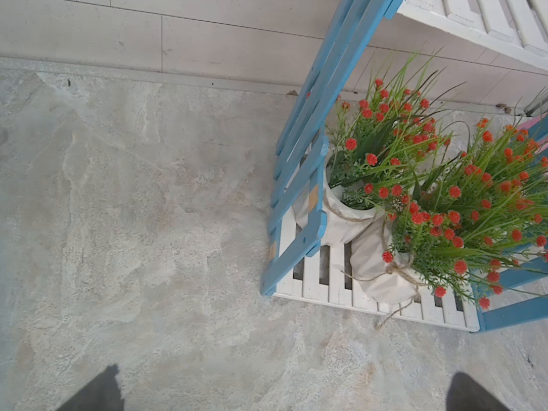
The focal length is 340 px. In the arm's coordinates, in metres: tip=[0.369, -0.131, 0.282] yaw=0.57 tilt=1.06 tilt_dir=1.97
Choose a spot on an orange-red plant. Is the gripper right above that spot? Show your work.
Orange-red plant: pixel (385, 140)
Where the gripper would land: (198, 405)
Offset right in the image ≈ 0.124 m
Offset up in the image ≈ 0.188 m
Image right, in the arm's axes = (cos(yaw), sin(yaw)) = (cos(0.57), sin(0.57)) = (0.842, 0.540)
Image up, in the arm's axes = (-sin(yaw), cos(yaw)) = (-0.540, 0.842)
Move = offset right * image right + offset up * image up = 0.124 * (0.842, 0.540) + 0.188 * (-0.540, 0.842) = (0.003, 0.225) m
New position = tip + move = (0.369, -0.131) + (0.003, 0.225) = (0.372, 0.094) m
Distance to move = sqrt(0.003^2 + 0.225^2) = 0.225 m
Lined up (within 0.02 m)? 0.225 >= 0.02, so no
